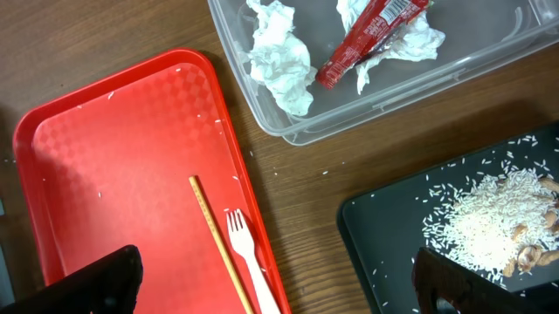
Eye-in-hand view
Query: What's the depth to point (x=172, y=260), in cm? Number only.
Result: 35
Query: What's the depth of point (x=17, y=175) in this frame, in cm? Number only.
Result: 39
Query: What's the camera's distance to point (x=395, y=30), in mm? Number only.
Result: 294
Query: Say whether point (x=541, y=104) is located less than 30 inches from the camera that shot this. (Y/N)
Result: Y
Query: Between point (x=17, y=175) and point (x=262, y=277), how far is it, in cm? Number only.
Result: 37
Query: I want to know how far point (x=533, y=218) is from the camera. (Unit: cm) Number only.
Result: 29
